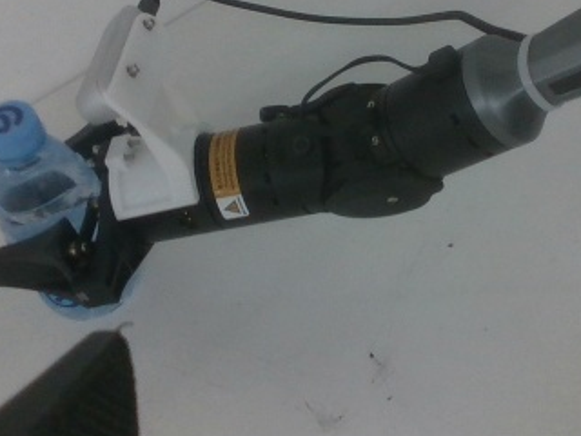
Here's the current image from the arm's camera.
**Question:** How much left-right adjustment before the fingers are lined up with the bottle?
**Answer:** left 6.5 inches

